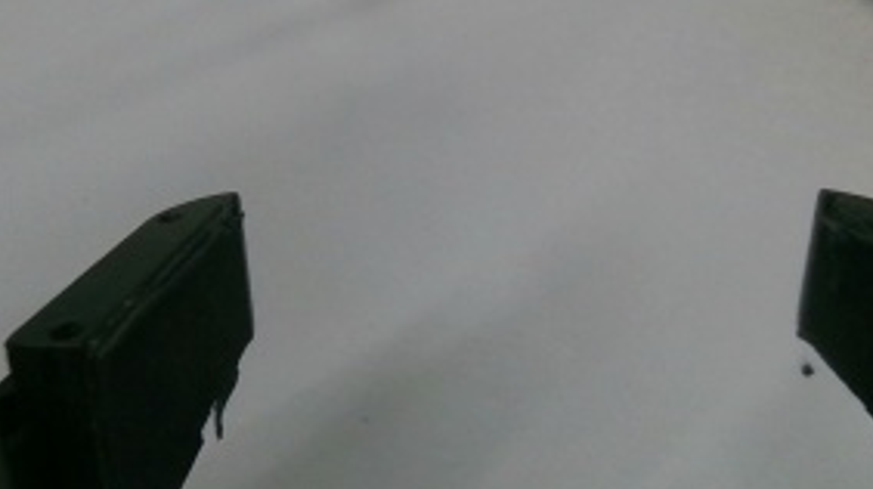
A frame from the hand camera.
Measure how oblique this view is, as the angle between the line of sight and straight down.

32 deg

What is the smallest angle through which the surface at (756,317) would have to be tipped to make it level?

0 deg

